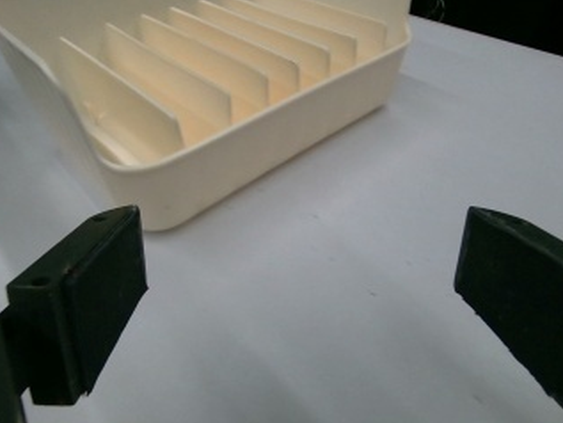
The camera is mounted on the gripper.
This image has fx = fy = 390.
The z-distance from the camera to the tray @ (245, 150) is eight inches.
Between point (503, 121) and point (336, 176), the nearer to the camera turns out to be point (336, 176).
Of the two, point (39, 269) and point (240, 109), the one nearest the camera is point (39, 269).
Looking at point (25, 54) and point (297, 116), the one further back is point (297, 116).
The tray @ (245, 150) and point (336, 176) are three inches apart.
The distance from the camera to point (411, 219) is eight inches.
A straight line from point (297, 116) to point (411, 219) would be three inches long.
